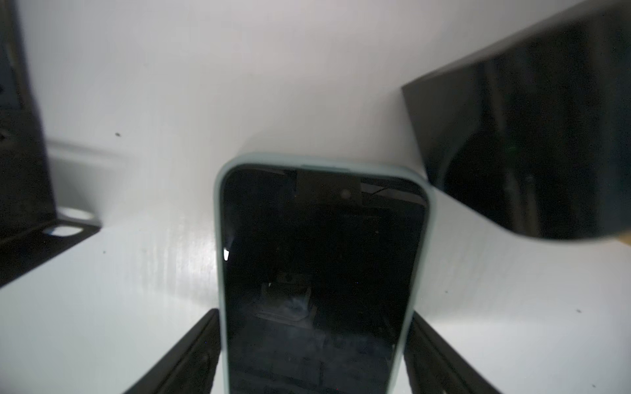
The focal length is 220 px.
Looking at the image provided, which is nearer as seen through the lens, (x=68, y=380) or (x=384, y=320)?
(x=384, y=320)

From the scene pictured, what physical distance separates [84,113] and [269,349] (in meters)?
0.108

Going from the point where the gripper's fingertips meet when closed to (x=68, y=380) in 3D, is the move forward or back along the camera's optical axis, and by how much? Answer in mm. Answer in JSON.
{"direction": "forward", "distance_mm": 22}

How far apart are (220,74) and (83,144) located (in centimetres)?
5.8

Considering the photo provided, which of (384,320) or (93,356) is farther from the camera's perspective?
(93,356)

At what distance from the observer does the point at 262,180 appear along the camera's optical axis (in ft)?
0.237

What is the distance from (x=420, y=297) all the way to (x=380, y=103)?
0.077m

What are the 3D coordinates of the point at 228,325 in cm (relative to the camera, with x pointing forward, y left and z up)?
(9.0, 3.3, -5.0)

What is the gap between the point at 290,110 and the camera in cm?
7.6

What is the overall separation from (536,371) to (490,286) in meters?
0.053

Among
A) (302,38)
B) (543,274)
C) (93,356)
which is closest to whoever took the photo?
(302,38)

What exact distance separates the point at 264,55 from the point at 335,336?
0.325 feet

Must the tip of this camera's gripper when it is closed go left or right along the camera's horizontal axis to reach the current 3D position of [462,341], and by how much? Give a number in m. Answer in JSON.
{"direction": "right", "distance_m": 0.069}

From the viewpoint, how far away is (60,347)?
11.0 centimetres

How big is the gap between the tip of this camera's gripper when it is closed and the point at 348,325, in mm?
17

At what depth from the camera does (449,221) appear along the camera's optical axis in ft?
0.281

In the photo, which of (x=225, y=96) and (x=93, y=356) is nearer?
(x=225, y=96)

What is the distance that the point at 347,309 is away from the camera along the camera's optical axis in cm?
8.4

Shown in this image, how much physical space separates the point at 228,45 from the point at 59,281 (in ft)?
0.401

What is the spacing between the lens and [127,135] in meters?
0.080

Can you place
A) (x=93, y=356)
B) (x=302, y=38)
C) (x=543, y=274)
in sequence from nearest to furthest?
(x=302, y=38) → (x=543, y=274) → (x=93, y=356)

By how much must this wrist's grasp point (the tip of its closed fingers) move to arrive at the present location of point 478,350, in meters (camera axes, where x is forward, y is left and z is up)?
(0.007, -0.077, -0.017)

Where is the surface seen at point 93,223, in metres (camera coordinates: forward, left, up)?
(0.090, 0.089, -0.011)

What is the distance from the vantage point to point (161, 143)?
0.080 m

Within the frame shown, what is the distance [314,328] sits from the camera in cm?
8.8

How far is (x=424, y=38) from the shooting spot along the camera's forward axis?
0.068 metres

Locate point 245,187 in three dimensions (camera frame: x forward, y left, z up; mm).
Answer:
(73, 22, 2)
